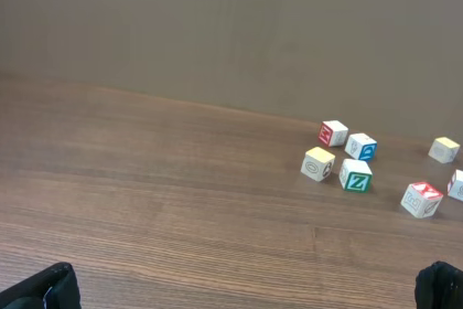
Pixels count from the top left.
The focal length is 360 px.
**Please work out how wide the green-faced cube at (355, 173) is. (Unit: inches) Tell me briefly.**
The real-world width of the green-faced cube at (355, 173) is close to 1.5 inches.

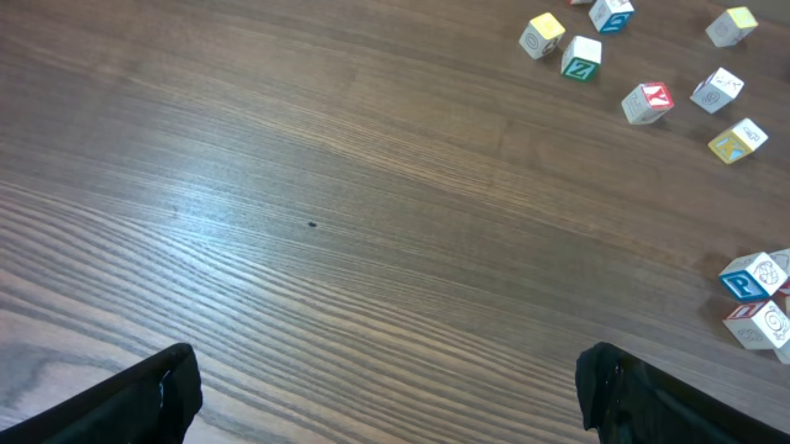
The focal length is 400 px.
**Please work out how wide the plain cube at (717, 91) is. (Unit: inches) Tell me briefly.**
The real-world width of the plain cube at (717, 91) is close to 1.4 inches.

